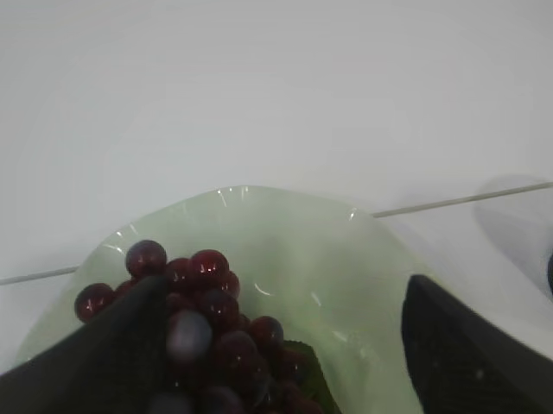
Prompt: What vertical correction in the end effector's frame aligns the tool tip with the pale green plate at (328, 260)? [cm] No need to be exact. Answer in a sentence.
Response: The TCP, moving up or down in the end effector's frame to center on the pale green plate at (328, 260), needs to go 6 cm down.

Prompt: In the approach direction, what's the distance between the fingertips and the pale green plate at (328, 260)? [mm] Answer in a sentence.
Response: The approach-axis offset between the TCP and the pale green plate at (328, 260) is 123 mm.

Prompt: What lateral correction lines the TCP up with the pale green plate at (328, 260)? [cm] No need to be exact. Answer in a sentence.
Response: Laterally, the pale green plate at (328, 260) lies away from the gripper tips by 3 cm to the right.

